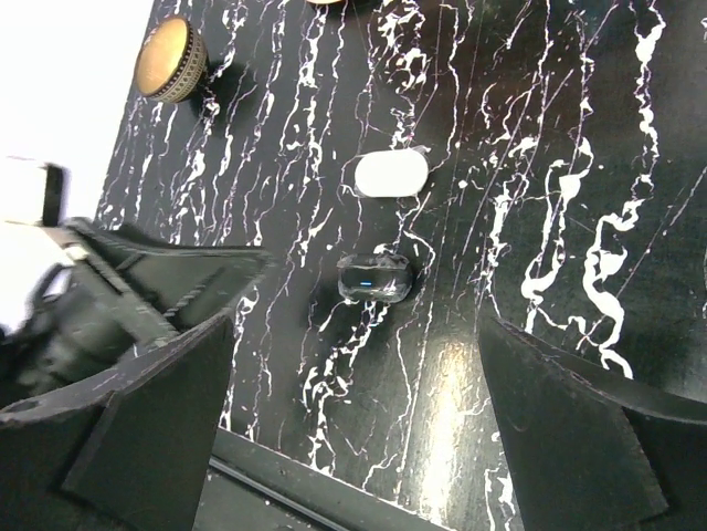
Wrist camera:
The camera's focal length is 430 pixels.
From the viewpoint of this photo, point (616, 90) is 0.30m away.
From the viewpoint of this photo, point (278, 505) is 0.38m away.
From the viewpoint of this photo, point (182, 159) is 0.58m away.
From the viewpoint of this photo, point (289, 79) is 0.49m away.
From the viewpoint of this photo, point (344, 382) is 0.37m away.
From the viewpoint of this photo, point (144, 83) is 0.56m away.
